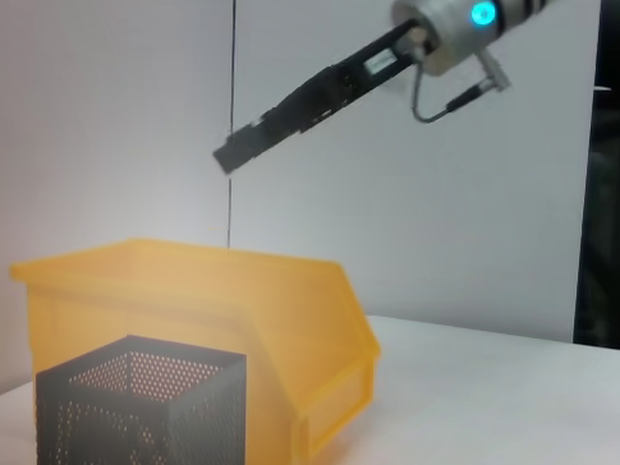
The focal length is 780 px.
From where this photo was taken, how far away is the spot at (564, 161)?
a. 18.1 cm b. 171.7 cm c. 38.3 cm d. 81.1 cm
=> d
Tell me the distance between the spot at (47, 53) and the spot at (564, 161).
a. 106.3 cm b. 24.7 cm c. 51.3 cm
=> c
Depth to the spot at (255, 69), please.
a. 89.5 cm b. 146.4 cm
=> a
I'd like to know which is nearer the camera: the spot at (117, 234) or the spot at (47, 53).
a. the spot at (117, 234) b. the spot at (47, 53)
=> b
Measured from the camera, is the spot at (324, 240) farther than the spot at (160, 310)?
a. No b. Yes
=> b
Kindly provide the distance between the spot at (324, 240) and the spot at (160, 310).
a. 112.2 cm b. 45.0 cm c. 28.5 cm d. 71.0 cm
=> b
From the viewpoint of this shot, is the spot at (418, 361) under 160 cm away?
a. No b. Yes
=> b
